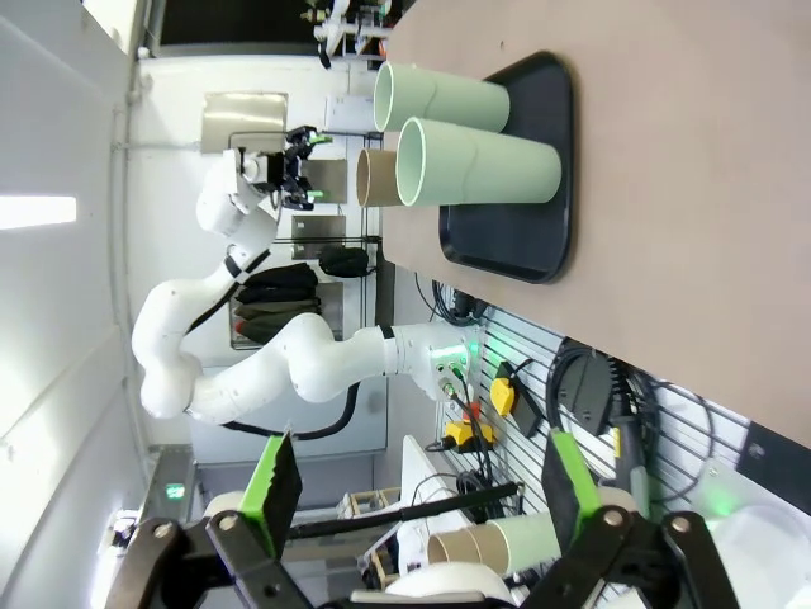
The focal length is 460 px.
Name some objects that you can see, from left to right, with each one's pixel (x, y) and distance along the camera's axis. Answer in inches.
1. black bag: [256, 293]; 151.7 in
2. black bag: [299, 275]; 158.2 in
3. black bag: [333, 260]; 162.9 in
4. brown paper cup: [375, 169]; 23.3 in
5. light green cup: [402, 93]; 18.8 in
6. light green cup: [437, 164]; 15.7 in
7. brown paper cup: [489, 541]; 22.4 in
8. yellow plug: [502, 393]; 32.6 in
9. black tray: [525, 242]; 20.9 in
10. light green cup: [530, 541]; 23.0 in

